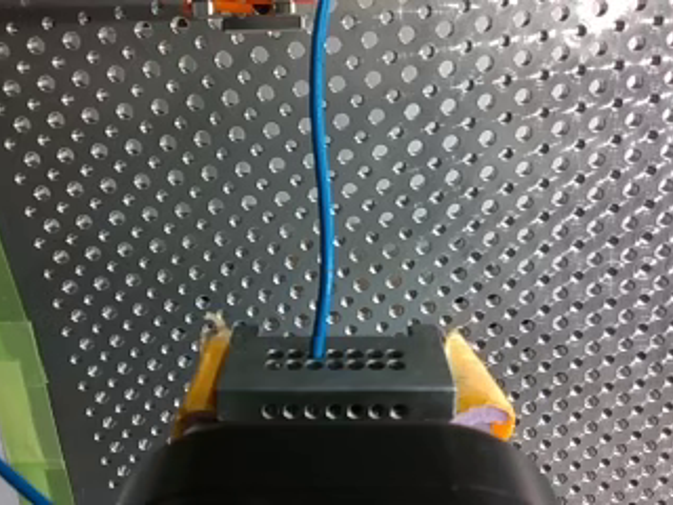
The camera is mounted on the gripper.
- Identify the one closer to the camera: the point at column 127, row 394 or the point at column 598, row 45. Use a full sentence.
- When the point at column 127, row 394 and the point at column 598, row 45 are compared by distance to the camera, the closer is the point at column 598, row 45.
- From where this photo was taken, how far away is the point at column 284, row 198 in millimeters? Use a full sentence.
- The camera is separated from the point at column 284, row 198 by 377 millimeters.
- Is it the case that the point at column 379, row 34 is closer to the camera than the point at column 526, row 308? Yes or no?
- yes
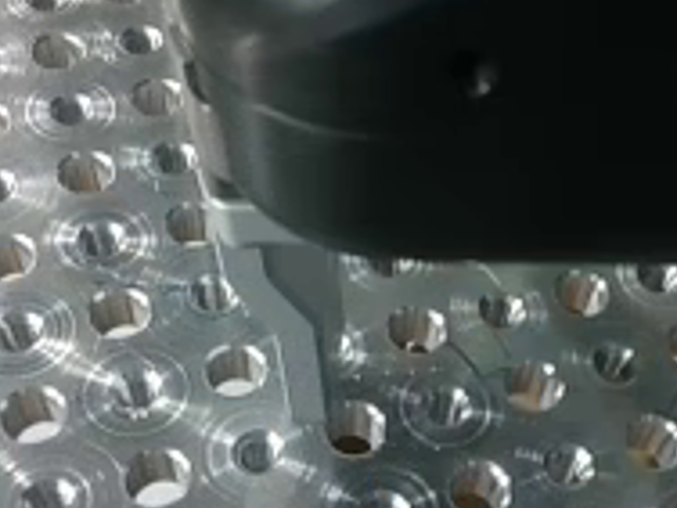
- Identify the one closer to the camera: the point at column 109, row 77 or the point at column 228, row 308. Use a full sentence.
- When the point at column 109, row 77 and the point at column 228, row 308 are compared by distance to the camera, the closer is the point at column 228, row 308.
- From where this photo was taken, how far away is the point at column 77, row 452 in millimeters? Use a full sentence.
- The camera is separated from the point at column 77, row 452 by 155 millimeters.
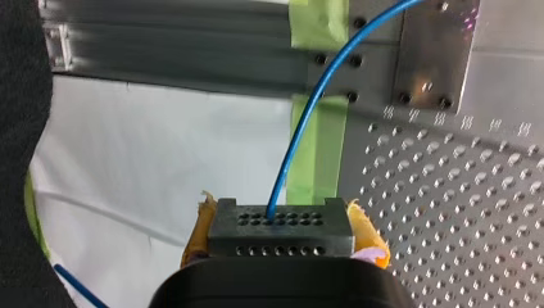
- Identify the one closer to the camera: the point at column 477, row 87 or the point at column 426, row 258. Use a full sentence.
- When the point at column 477, row 87 and the point at column 426, row 258 are compared by distance to the camera, the closer is the point at column 477, row 87.
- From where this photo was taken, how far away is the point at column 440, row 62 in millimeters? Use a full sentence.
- The camera is separated from the point at column 440, row 62 by 294 millimeters.
